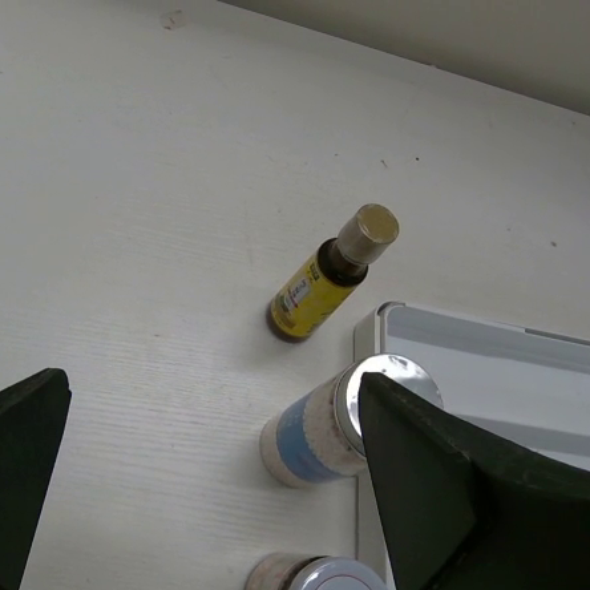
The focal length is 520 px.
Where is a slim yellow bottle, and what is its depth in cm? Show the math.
Location: (335, 271)
Edge pixels: (314, 255), (351, 290)
Size in the image = √((351 − 314)² + (290 − 255)²) = 51 px
Real size ≈ 3.4 cm
Distance from the camera = focal length × real size ÷ size in the image = 520 × 3.4 ÷ 51 = 34.7 cm
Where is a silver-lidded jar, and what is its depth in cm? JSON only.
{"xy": [311, 444], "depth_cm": 30.4}
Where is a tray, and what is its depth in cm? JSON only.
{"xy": [574, 399], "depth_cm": 47.7}
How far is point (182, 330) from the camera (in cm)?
41.4
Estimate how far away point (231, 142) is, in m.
0.498
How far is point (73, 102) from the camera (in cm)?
47.0
